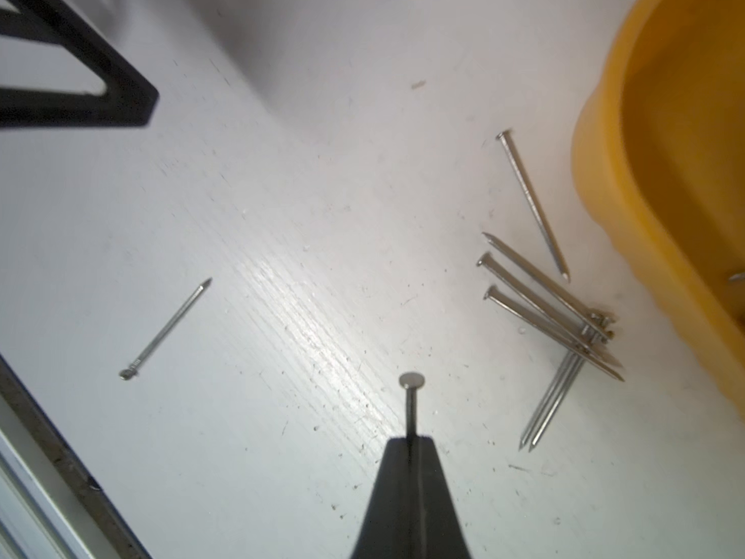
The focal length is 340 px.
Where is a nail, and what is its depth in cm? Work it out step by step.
Position in the image: (504, 136)
Edge pixels: (502, 132), (563, 276)
Size in the image = sqrt((563 - 502)^2 + (276 - 132)^2) = 156 px
Real size ≈ 7.1 cm
Distance from the camera = focal length * real size / size in the image = 340 * 7.1 / 156 = 15.5 cm
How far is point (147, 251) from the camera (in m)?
0.188
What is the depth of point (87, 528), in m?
0.206
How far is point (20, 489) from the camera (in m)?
0.206
